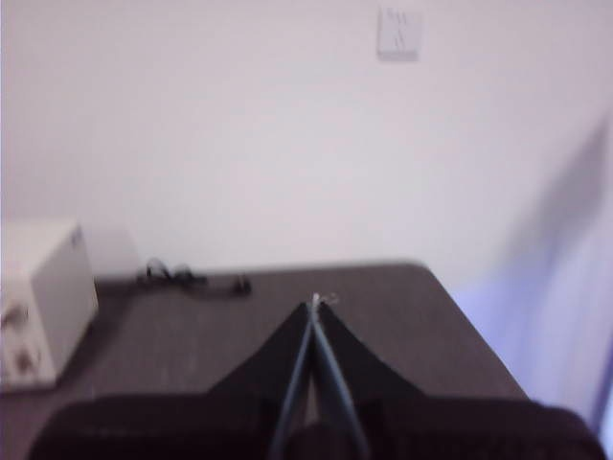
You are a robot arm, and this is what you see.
From where the picture was taken, pixel column 204, row 255 is about 99.4 cm away.
From where the picture was taken, pixel column 111, row 254 is about 95.9 cm away.
From where the picture was taken, pixel column 347, row 389 is about 8.2 cm away.
From where the picture was taken, pixel column 70, row 233 is about 71.4 cm away.
From where the picture was taken, pixel column 314, row 356 is about 11.4 cm away.
